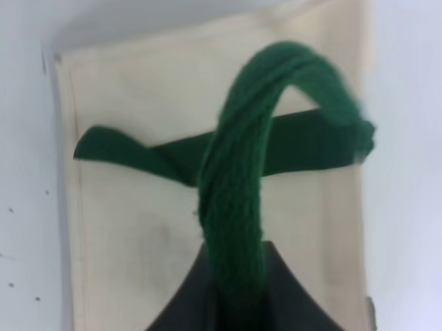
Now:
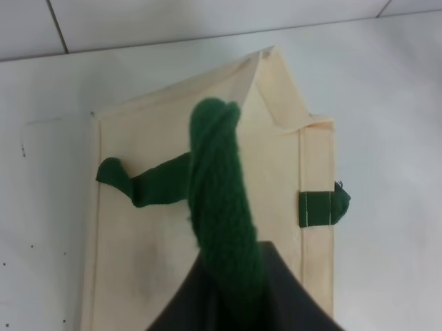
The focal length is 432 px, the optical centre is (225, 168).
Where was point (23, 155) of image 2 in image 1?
[43, 73]
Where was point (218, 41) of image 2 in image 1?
out of view
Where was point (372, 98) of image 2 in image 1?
out of view
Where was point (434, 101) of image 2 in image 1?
out of view
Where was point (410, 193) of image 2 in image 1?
out of view
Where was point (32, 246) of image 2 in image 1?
[47, 191]
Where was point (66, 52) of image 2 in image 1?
out of view
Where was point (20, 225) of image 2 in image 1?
[33, 163]
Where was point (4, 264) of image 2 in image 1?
[11, 209]
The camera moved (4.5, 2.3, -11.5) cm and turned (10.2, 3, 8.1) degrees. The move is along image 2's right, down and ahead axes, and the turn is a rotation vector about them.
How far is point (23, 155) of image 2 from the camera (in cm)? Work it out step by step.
Same point in image 1: (43, 73)
Lens distortion: small
With the camera's turn undone = (43, 73) rotated by (-10.2, -3, -8.1) degrees = (13, 178)
Disparity in y = 178 - 155 = 23 px
Pixels from centre = 178 - 168 = 10 px
Depth = (focal length * move down - pixels from centre * move ahead) / disparity = (432 * 2.3 - 10 * (-11.5)) / 23 = (993.6 - (-115)) / 23 = 1108.6 / 23 = 48.2 cm
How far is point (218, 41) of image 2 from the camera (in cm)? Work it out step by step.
Same point in image 1: out of view, so can't triangulate
Depth by eye ~ 53.5 cm
